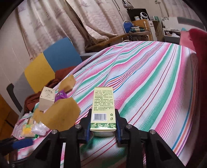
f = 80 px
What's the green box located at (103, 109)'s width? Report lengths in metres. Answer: 0.03 metres, roughly.
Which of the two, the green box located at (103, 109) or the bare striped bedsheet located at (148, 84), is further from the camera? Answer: Farther: the bare striped bedsheet
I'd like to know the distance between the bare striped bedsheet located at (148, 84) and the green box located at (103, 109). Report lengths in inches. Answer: Best guess: 4 inches.
